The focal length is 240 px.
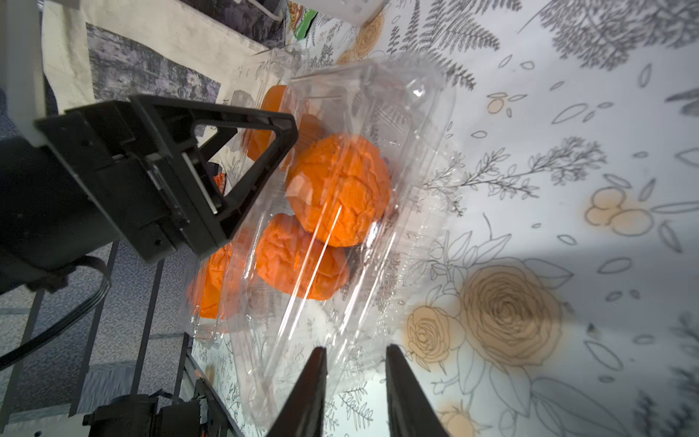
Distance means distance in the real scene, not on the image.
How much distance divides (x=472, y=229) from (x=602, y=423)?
0.248ft

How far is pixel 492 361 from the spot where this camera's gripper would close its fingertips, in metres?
0.06

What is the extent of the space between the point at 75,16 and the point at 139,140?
1.349ft

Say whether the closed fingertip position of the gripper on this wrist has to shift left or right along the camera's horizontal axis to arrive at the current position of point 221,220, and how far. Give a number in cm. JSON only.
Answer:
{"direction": "left", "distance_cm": 6.6}

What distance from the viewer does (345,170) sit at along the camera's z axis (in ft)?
0.44

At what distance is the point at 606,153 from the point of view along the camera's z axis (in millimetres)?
90

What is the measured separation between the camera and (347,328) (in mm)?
180

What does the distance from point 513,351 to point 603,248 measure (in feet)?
0.16

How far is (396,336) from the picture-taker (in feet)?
0.48

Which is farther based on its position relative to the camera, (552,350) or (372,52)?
(372,52)

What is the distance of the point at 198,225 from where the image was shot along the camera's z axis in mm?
112

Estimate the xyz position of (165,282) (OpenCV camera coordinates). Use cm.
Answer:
(-48.0, 14.8, 62.7)

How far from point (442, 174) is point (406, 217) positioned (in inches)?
1.27

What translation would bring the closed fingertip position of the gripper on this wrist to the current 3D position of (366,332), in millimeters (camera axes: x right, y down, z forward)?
(9, 20, 70)

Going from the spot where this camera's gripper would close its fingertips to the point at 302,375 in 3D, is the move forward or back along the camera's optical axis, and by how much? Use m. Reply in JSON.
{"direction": "back", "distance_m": 0.018}

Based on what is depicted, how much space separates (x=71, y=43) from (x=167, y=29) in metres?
0.13

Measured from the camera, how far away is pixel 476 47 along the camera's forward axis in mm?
140

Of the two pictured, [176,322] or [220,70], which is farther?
[176,322]

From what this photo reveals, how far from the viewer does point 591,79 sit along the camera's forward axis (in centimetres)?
9.7

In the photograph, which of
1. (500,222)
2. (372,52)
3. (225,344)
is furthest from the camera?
(225,344)

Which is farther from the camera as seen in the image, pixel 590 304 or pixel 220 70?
pixel 220 70

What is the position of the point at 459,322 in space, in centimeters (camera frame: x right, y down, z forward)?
(5.2, 4.7, 12.0)

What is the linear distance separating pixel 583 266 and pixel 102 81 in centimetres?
61.4

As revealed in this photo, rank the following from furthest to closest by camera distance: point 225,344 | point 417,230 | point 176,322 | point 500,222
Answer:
point 176,322
point 225,344
point 417,230
point 500,222

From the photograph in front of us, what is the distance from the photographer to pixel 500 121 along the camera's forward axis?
0.400 ft

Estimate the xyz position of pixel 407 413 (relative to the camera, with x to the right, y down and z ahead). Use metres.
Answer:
(0.014, 0.047, 0.063)

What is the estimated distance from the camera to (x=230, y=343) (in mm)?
374
